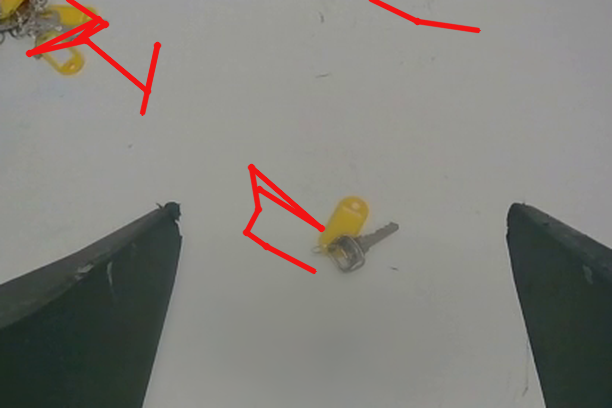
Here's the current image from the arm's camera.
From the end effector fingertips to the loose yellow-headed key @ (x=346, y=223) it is 10 in.
